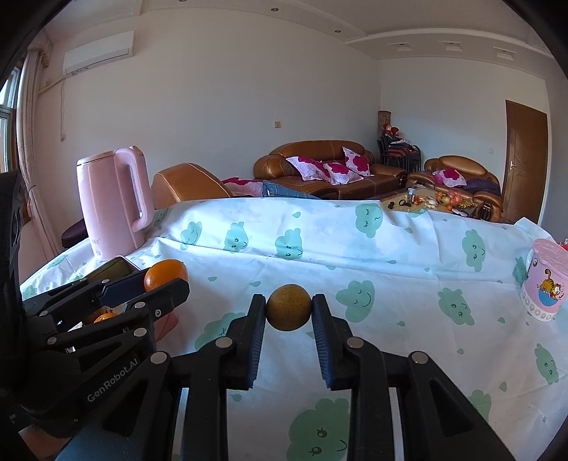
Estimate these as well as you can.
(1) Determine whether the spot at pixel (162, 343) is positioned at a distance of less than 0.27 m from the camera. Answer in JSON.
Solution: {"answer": true}
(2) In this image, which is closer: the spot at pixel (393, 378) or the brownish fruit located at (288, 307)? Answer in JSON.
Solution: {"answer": "spot at pixel (393, 378)"}
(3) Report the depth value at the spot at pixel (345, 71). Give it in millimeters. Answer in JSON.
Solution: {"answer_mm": 2735}
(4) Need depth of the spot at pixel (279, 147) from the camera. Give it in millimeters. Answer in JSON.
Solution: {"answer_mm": 2503}
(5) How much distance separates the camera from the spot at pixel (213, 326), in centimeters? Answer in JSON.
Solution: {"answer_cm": 20.5}
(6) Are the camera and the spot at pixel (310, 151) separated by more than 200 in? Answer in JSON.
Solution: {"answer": false}
